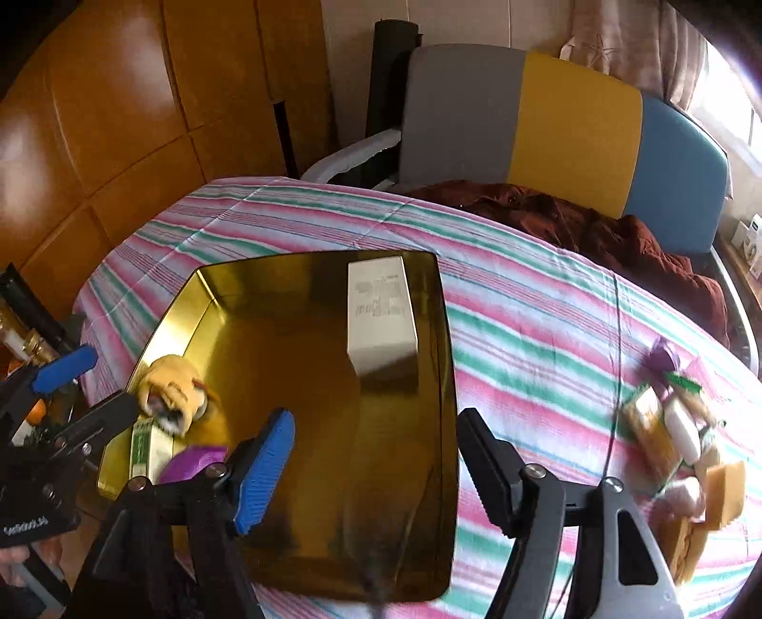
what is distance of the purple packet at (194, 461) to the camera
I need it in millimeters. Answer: Looks like 171 millimeters.
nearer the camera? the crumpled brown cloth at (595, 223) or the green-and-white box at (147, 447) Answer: Should be the green-and-white box.
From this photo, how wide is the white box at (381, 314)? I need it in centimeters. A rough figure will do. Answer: I'd say 5 centimeters.
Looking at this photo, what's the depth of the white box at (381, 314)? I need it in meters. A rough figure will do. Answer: Estimated at 0.22 meters.
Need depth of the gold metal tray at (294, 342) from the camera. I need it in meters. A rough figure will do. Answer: Looks like 0.28 meters.
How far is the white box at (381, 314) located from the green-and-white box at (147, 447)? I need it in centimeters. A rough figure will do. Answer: I'd say 23 centimeters.
